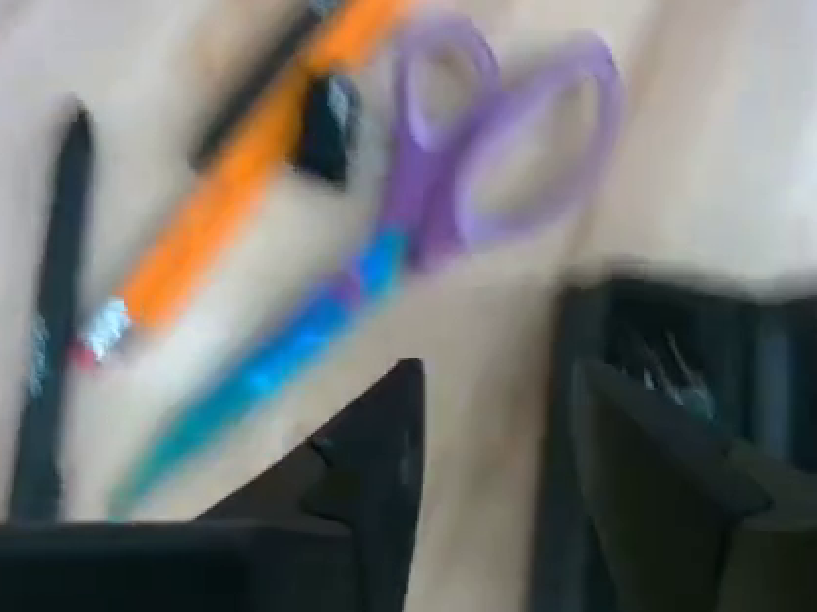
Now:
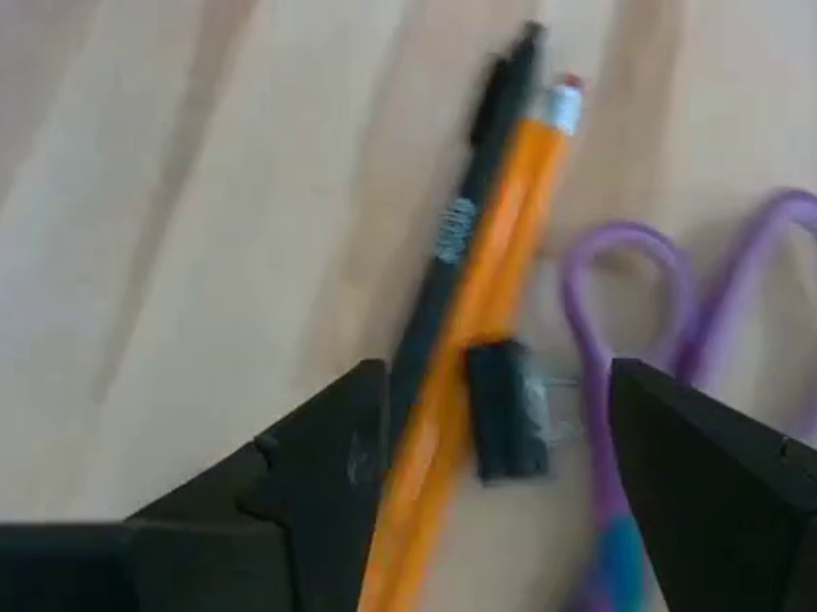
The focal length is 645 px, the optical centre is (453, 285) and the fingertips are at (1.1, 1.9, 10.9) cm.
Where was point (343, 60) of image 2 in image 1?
out of view
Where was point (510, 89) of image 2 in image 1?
out of view
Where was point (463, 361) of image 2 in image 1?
[306, 91]
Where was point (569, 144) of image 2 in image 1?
out of view
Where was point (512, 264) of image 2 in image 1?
[367, 31]
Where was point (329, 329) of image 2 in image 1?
[208, 29]
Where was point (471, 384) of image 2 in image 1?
[307, 116]
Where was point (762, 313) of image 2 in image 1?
[545, 127]
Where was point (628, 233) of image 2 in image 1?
[466, 37]
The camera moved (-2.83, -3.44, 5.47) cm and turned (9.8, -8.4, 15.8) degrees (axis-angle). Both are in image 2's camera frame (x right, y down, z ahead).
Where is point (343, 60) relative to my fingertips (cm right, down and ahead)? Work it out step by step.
Match in image 1: out of view, so can't triangulate
Estimated depth ~ 18.6 cm
Right of the camera = (x - centre x) * depth / focal length = (343 - 453) * 18.6 / 645 = -3.2 cm
Down from the camera = (y - centre y) * depth / focal length = (60 - 285) * 18.6 / 645 = -6.5 cm
From the fingertips = (right, down, depth) - fingertips = (-3.2, -6.5, 18.6) - (1.1, 1.9, 10.9) = (-4.3, -8.4, 7.7) cm
Between the fingers? no
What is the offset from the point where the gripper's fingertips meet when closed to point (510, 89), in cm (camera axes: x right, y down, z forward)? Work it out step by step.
Match in image 1: out of view, so can't triangulate
Estimated depth ~ 17.8 cm
Right of the camera = (x - centre x) * depth / focal length = (510 - 453) * 17.8 / 645 = 1.6 cm
Down from the camera = (y - centre y) * depth / focal length = (89 - 285) * 17.8 / 645 = -5.4 cm
From the fingertips = (right, down, depth) - fingertips = (1.6, -5.4, 17.8) - (1.1, 1.9, 10.9) = (0.5, -7.3, 6.9) cm
Between the fingers? no
